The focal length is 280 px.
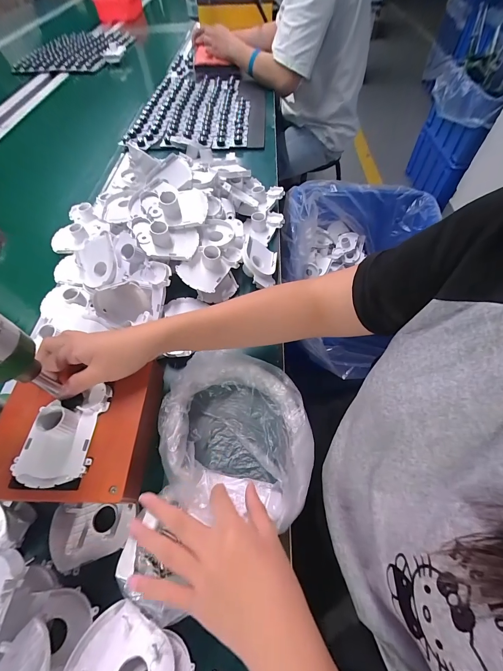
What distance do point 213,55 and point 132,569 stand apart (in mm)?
1249

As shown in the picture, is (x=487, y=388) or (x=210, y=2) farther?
(x=210, y=2)

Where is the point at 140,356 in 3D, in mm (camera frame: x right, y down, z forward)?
(-120, 23, 306)

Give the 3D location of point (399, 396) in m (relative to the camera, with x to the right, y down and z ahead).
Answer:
(0.130, 0.053, 0.248)

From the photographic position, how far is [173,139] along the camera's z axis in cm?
65.3

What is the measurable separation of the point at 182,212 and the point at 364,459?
41.4 cm

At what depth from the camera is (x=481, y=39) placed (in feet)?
3.626

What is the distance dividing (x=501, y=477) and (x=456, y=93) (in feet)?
5.175

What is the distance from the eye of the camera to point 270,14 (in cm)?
95.5

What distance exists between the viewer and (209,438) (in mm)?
350

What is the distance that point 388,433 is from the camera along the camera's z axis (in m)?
0.257

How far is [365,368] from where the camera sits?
2.103ft

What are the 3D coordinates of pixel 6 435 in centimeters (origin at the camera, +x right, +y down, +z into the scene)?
(-25.3, 10.3, 29.3)

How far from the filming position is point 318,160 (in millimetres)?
1089

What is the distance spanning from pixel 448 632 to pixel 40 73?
163.5cm

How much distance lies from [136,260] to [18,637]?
409mm

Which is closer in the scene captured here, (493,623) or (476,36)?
(493,623)

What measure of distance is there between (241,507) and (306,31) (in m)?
1.039

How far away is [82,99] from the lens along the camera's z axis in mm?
1059

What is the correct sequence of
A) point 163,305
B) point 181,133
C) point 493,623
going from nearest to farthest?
point 493,623
point 163,305
point 181,133

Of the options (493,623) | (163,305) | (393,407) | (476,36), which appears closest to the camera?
(493,623)

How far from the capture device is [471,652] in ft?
0.544
